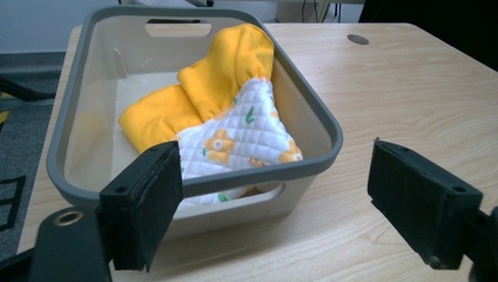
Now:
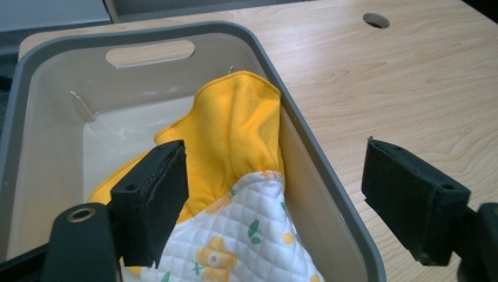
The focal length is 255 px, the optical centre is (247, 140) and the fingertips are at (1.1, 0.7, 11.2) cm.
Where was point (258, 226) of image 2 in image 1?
[253, 111]
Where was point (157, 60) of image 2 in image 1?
[182, 36]
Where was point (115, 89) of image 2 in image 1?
[147, 55]
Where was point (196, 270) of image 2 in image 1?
[203, 153]
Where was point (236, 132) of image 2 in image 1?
[241, 54]
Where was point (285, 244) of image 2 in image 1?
[272, 117]
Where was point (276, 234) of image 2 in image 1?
[266, 111]
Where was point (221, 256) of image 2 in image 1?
[223, 142]
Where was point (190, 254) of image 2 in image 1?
[199, 144]
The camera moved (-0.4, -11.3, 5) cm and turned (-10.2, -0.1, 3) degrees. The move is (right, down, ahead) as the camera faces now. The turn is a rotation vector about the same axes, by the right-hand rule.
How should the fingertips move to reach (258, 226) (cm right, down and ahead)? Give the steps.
In image 1: (253, 111)
Lens distortion: small
With the camera's turn undone = (253, 111) rotated by (10.2, 0.1, -3) degrees = (251, 63)
Parallax in y = 63 - 226 = -163 px
Pixels from centre = 63 - 140 = -77 px
Depth = (focal length · move down - pixels from centre · move ahead) / parallax = (255 · (-11.3) - (-77) · 5) / (-163) = (-2881.5 - (-385)) / (-163) = -2496.5 / (-163) = 15.3 cm
Right of the camera = (x - centre x) · depth / focal length = (258 - 247) · 15.3 / 255 = 0.7 cm
Down from the camera = (y - centre y) · depth / focal length = (226 - 140) · 15.3 / 255 = 5.2 cm
From the fingertips = (right, down, depth) - fingertips = (0.7, 5.2, 15.3) - (1.1, 0.7, 11.2) = (-0.4, 4.5, 4.1) cm
Would the fingertips close on that exact spot? no
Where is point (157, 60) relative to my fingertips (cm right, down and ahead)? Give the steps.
In image 1: (182, 36)
Lens distortion: small
With the camera's turn undone = (182, 36) rotated by (10.2, 0.1, -3) degrees = (169, -18)
Parallax in y = -18 - 60 = -78 px
Pixels from centre = -18 - 140 = -158 px
Depth = (focal length · move down - pixels from centre · move ahead) / parallax = (255 · (-11.3) - (-158) · 5) / (-78) = (-2881.5 - (-790)) / (-78) = -2091.5 / (-78) = 26.8 cm
Right of the camera = (x - centre x) · depth / focal length = (157 - 247) · 26.8 / 255 = -9.5 cm
Down from the camera = (y - centre y) · depth / focal length = (60 - 140) · 26.8 / 255 = -8.4 cm
From the fingertips = (right, down, depth) - fingertips = (-9.5, -8.4, 26.8) - (1.1, 0.7, 11.2) = (-10.6, -9.1, 15.6) cm
Would the fingertips close on that exact spot? no
